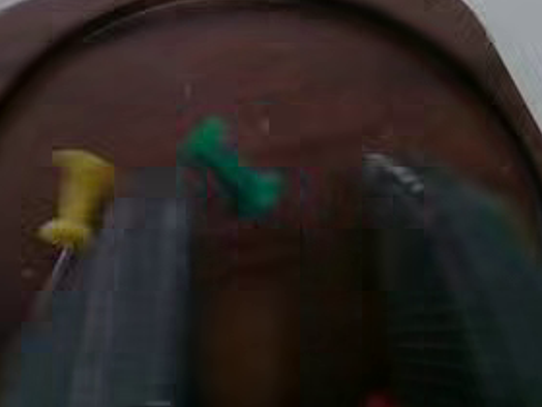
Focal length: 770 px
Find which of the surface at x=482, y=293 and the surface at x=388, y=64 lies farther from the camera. The surface at x=388, y=64
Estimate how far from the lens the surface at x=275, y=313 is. 9.4 cm
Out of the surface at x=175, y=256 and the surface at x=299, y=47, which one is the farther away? The surface at x=299, y=47
